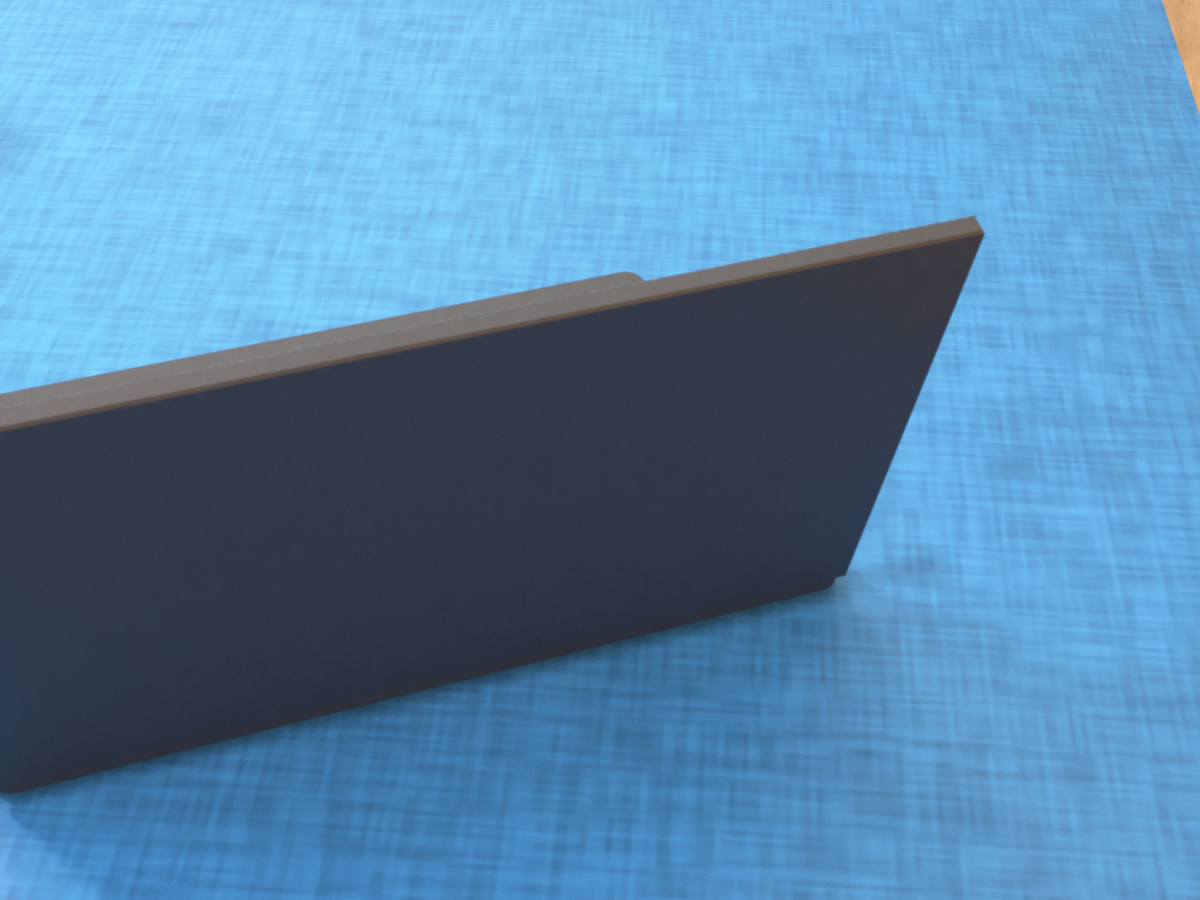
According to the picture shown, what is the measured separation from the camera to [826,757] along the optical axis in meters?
0.749

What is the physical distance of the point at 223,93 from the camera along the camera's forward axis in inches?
44.54

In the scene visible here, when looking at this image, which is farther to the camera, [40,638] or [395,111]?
[395,111]

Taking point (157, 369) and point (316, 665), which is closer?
point (316, 665)

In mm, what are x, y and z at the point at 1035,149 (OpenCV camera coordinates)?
(237, -164, 1099)

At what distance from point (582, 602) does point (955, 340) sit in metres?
0.288

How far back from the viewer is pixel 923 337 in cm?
68.6

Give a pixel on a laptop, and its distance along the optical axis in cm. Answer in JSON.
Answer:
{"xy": [445, 493], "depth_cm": 66.3}

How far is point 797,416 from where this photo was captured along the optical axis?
700mm

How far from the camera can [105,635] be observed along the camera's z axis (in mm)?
663

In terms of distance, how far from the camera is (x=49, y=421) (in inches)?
22.17

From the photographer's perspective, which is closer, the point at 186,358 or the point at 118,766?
the point at 118,766

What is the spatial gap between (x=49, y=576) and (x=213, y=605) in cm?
6.4

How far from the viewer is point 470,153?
42.71 inches

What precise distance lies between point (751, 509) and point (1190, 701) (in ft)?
0.621

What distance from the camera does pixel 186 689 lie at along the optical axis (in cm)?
70.9

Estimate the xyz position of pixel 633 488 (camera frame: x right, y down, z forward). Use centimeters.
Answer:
(1.2, 1.3, 70.2)

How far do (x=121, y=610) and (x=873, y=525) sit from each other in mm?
336
